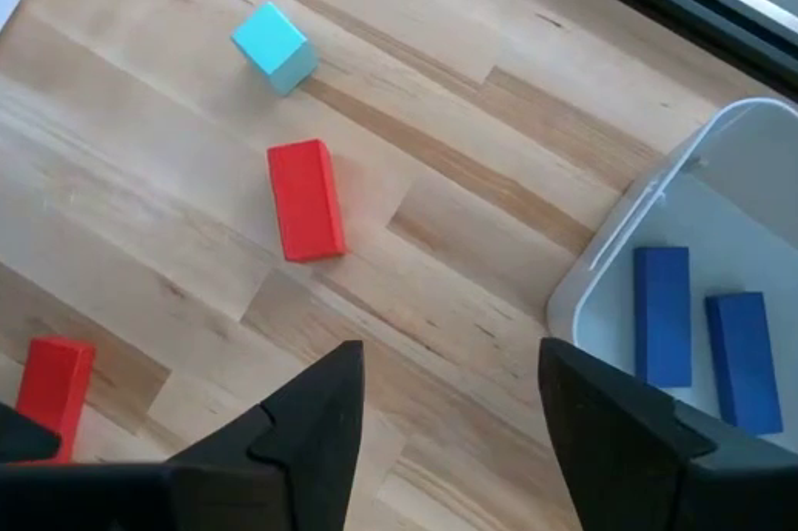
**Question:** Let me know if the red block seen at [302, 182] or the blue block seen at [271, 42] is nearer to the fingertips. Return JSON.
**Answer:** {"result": "red block"}

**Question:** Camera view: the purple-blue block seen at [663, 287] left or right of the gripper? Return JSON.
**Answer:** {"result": "right"}

